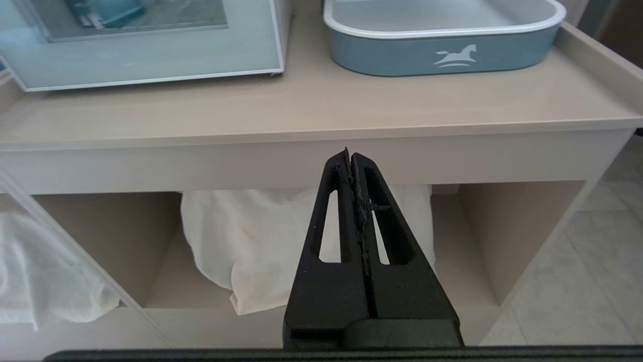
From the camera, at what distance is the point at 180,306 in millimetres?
754

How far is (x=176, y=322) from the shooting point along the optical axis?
80.2cm

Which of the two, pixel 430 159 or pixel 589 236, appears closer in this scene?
pixel 430 159

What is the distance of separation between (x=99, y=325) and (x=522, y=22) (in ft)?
3.648

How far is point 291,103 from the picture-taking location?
42.6cm

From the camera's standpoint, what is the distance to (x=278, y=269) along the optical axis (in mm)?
725

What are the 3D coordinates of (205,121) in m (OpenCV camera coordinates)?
(-0.144, -0.071, 0.408)

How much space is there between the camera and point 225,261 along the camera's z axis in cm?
73.5

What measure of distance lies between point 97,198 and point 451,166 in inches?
24.91

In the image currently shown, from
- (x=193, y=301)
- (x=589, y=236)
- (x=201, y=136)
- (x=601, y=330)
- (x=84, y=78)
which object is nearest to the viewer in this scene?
(x=201, y=136)

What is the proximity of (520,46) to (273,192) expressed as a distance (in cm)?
44.3

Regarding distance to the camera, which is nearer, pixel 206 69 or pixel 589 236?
pixel 206 69

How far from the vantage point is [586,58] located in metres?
0.441

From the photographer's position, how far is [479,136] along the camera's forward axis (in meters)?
0.384

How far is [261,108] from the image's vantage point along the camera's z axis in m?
0.422

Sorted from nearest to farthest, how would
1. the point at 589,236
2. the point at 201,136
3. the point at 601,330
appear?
the point at 201,136, the point at 601,330, the point at 589,236

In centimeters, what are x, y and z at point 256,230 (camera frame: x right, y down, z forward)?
(-13.2, 10.3, 67.0)

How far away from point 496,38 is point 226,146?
36.8 cm

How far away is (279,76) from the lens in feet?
1.579

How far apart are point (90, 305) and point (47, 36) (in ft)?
2.001

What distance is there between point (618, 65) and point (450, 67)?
0.626 feet

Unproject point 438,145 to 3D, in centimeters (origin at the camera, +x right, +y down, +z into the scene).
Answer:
(14.0, -4.1, 39.4)
